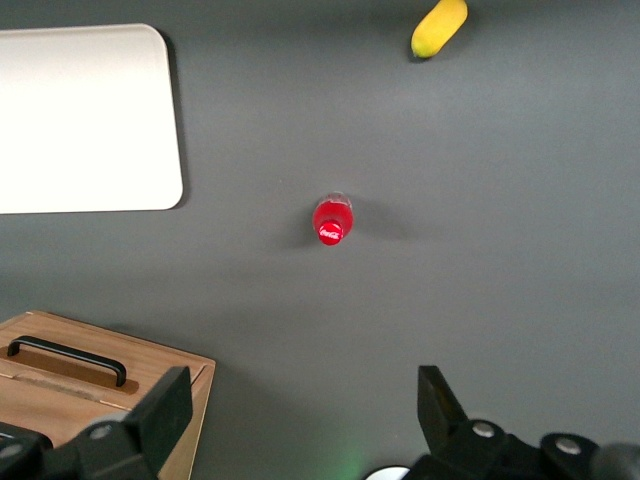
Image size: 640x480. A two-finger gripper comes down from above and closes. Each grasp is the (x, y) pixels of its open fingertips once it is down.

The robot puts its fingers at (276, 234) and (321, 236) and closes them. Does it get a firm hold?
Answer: No

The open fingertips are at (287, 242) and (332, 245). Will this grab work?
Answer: No

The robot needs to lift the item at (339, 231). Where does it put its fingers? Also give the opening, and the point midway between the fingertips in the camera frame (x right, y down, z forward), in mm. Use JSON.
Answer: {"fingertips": [[306, 218], [352, 222]], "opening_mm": 53, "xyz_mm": [6, -23, 447]}

